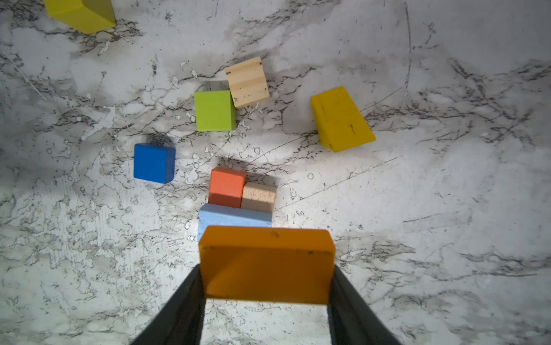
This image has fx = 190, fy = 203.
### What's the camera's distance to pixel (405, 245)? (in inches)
7.1

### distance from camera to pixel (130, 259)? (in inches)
8.1

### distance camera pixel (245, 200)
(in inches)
6.7

